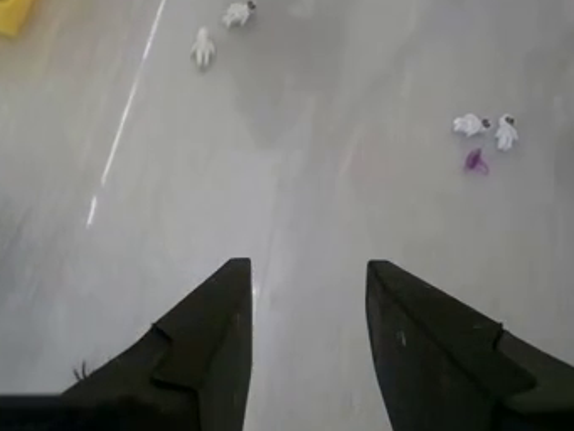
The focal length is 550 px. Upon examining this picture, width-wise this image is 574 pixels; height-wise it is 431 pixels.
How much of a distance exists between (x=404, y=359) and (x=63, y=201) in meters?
0.36

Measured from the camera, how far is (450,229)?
47.7cm

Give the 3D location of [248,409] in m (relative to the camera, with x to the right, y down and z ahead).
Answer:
(-0.028, 0.136, 0.387)

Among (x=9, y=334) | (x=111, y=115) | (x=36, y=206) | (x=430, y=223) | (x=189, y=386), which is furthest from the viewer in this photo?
(x=430, y=223)

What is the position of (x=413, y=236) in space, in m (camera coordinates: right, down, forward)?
(0.105, 0.017, 0.465)

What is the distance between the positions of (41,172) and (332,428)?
0.928ft

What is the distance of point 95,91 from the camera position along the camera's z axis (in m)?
0.42

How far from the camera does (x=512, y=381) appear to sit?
63mm

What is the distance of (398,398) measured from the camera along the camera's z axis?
0.09m

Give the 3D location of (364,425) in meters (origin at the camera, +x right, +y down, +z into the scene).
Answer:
(0.056, 0.152, 0.407)

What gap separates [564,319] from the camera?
0.48m

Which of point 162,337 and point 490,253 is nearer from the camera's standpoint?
point 162,337

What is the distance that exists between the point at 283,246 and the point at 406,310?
1.136 ft

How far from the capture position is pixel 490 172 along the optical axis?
0.51 m

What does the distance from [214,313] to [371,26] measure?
0.49 metres

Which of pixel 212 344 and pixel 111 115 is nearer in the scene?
pixel 212 344

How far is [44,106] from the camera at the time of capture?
0.41m

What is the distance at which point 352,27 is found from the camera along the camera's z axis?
0.51 meters

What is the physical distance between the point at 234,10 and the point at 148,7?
75 millimetres

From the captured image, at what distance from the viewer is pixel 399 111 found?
0.50m

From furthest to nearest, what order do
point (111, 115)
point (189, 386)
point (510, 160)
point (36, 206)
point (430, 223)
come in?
point (510, 160), point (430, 223), point (111, 115), point (36, 206), point (189, 386)

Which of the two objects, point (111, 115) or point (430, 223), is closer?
point (111, 115)

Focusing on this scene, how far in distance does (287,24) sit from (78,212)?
0.828 feet
